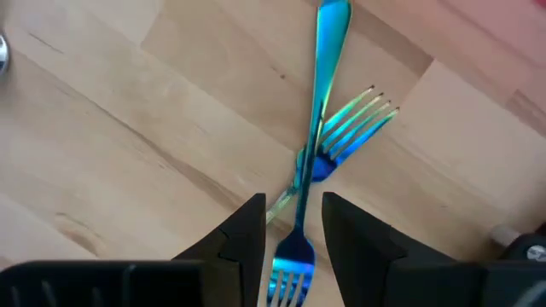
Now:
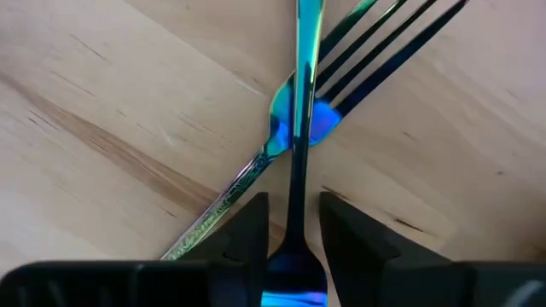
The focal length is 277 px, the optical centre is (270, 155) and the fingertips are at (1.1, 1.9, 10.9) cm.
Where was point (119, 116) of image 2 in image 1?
[213, 167]
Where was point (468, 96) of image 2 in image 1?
[419, 159]
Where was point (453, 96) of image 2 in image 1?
[410, 158]
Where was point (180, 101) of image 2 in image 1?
[248, 159]
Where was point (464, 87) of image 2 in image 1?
[416, 153]
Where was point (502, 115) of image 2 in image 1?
[442, 172]
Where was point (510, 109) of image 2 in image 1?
[446, 169]
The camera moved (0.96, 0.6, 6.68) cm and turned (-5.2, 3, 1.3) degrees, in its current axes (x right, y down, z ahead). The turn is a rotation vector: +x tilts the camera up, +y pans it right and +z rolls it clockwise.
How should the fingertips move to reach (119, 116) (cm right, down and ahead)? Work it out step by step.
In image 1: (213, 167)
Lens distortion: small
Corrected for the turn = (213, 167) rotated by (5.2, -3, -1.3) degrees = (198, 143)
Disparity in x = 198 - 119 = 79 px
Pixels from centre = 198 - 270 = -72 px
Depth = (focal length * move right - pixels from centre * move ahead) / disparity = (277 * 0.96 - (-72) * 6.68) / 79 = (265.92 - (-480.96)) / 79 = 746.88 / 79 = 9.5 cm
Right of the camera = (x - centre x) * depth / focal length = (119 - 270) * 9.5 / 277 = -5.2 cm
Down from the camera = (y - centre y) * depth / focal length = (116 - 155) * 9.5 / 277 = -1.3 cm
Offset = (right, down, depth) - fingertips = (-5.2, -1.3, 9.5) - (1.1, 1.9, 10.9) = (-6.3, -3.2, -1.4) cm
Between the fingers? no
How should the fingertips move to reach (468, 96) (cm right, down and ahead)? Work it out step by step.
In image 1: (419, 159)
Lens distortion: small
Corrected for the turn = (419, 159) rotated by (5.2, -3, -1.3) degrees = (401, 131)
Disparity in x = 401 - 468 = -67 px
Pixels from centre = 401 - 270 = 131 px
Depth = (focal length * move right - pixels from centre * move ahead) / disparity = (277 * 0.96 - 131 * 6.68) / (-67) = (265.92 - 875.08) / (-67) = -609.16 / (-67) = 9.1 cm
Right of the camera = (x - centre x) * depth / focal length = (468 - 270) * 9.1 / 277 = 6.5 cm
Down from the camera = (y - centre y) * depth / focal length = (96 - 155) * 9.1 / 277 = -1.9 cm
Offset = (right, down, depth) - fingertips = (6.5, -1.9, 9.1) - (1.1, 1.9, 10.9) = (5.4, -3.8, -1.8) cm
Between the fingers? no
